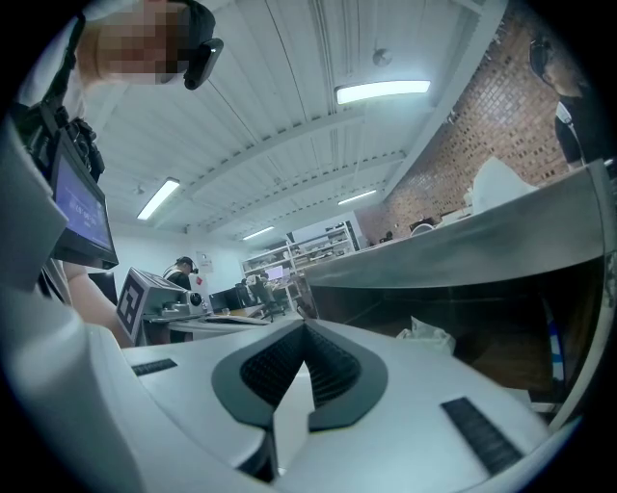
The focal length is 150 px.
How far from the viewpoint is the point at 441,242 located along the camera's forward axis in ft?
0.48

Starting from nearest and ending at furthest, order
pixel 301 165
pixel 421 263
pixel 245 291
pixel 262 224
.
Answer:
pixel 421 263 < pixel 301 165 < pixel 245 291 < pixel 262 224

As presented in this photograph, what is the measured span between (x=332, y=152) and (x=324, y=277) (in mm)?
2465

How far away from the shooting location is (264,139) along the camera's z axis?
1.60 metres

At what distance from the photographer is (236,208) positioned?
308.5 centimetres

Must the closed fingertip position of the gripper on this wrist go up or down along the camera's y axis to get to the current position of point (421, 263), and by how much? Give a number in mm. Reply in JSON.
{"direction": "up", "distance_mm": 29}

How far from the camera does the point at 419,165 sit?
6.862ft

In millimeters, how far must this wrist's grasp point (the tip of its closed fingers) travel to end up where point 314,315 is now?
570

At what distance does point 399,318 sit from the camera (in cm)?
49.1

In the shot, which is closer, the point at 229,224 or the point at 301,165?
the point at 301,165

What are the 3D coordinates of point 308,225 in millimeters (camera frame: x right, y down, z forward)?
(21, -536, 3745)

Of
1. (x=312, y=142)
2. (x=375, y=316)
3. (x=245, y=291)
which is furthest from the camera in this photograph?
(x=245, y=291)

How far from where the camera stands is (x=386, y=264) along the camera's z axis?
23.8cm

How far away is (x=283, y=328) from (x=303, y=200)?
11.837ft

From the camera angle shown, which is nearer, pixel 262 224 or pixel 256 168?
pixel 256 168

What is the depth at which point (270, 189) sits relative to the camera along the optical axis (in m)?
2.80

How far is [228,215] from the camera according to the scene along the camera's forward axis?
323.3 cm

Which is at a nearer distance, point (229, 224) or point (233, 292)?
point (233, 292)

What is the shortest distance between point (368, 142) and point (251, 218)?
307.3 centimetres

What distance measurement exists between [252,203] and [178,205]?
1523mm

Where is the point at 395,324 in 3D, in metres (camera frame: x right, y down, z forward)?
(0.331, 0.295, 0.462)

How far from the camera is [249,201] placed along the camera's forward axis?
2993 mm

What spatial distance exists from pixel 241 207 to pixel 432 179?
389.1 centimetres

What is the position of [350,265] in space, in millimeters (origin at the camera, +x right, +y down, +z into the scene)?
(101, 45, 336)

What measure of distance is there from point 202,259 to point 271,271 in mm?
1753

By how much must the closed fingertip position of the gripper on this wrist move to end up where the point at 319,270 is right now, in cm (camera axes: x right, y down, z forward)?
(4.6, 2.9, 38.7)

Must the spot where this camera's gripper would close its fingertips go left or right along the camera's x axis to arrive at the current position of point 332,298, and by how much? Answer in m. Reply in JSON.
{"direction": "right", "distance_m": 0.113}
